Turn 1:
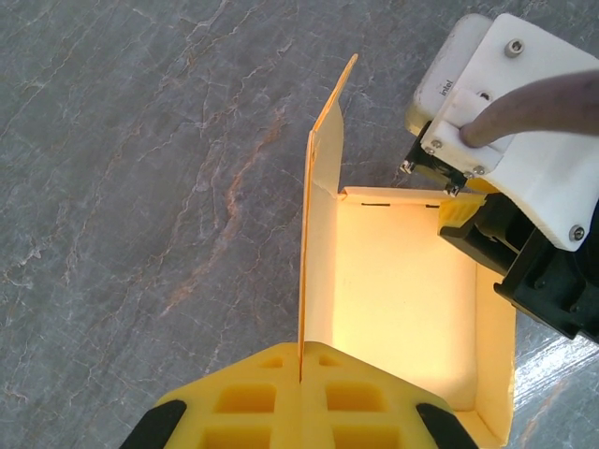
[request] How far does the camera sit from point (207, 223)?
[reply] 11 in
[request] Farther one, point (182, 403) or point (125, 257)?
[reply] Point (125, 257)
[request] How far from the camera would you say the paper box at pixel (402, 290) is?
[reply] 10 in
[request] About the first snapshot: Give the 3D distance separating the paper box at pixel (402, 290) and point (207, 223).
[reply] 6 in
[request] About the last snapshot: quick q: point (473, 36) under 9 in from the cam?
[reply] Yes
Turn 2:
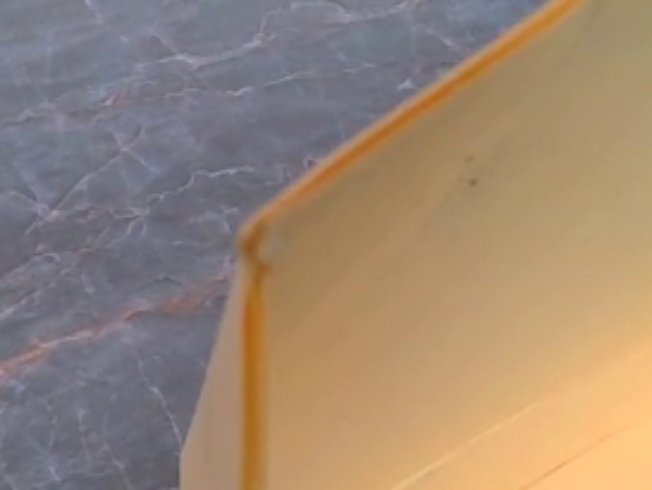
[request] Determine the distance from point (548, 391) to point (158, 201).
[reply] 6 in
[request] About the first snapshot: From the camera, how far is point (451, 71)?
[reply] 5 in
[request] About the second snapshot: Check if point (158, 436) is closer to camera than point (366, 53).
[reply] Yes
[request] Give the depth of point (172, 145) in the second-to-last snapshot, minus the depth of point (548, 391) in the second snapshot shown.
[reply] 4 in
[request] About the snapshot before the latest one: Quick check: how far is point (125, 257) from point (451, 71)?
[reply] 10 in
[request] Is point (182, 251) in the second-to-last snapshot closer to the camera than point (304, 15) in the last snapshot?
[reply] Yes
